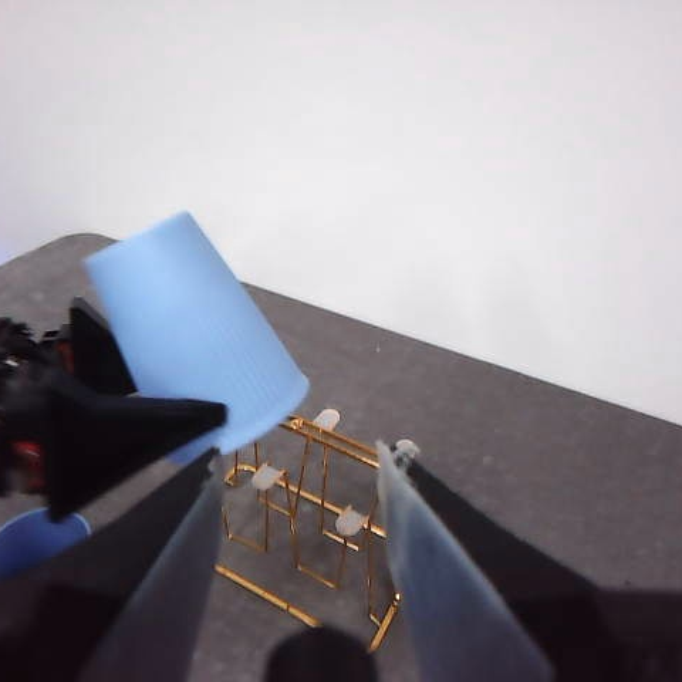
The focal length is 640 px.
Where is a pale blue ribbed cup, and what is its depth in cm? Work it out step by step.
Pixel: (192, 334)
Edges: (145, 230), (250, 441)
Apparent size = sqrt((250 - 145)^2 + (441 - 230)^2) = 236 px
True size: about 12.4 cm
Depth = focal length * true size / apparent size = 640 * 12.4 / 236 = 33.6 cm
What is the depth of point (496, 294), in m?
0.867
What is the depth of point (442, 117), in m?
0.785
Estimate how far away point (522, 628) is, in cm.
7.1
